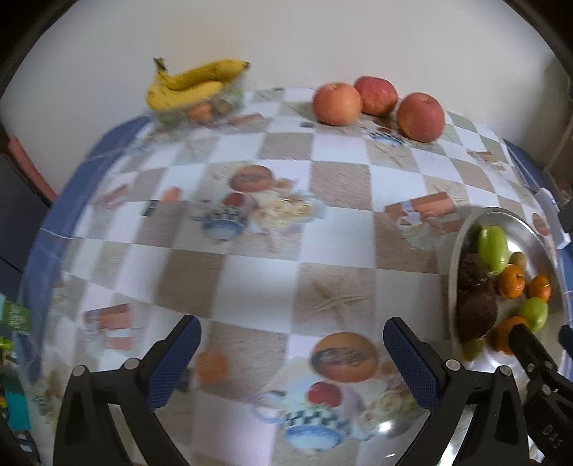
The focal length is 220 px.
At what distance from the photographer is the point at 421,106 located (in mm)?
216

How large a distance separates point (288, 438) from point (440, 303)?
171 millimetres

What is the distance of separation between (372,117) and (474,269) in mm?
290

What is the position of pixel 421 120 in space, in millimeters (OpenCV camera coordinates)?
(181, -182, 223)

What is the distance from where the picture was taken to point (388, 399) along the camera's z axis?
13.0 centimetres

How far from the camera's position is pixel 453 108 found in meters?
0.301

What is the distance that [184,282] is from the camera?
0.189 metres

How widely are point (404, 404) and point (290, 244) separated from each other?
17.2 cm

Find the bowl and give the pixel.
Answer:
[502, 212]

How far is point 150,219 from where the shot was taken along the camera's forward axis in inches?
8.98

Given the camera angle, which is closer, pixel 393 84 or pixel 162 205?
pixel 162 205

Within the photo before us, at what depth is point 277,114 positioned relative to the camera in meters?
0.312

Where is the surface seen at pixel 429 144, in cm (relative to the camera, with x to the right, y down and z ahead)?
(21.3, -16.5, 25.8)

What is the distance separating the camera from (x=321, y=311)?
0.169 meters

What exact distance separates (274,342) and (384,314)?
0.091 metres

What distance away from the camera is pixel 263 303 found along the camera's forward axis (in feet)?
0.577

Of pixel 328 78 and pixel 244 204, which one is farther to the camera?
pixel 328 78

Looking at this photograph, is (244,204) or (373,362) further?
(244,204)

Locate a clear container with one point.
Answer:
(200, 109)
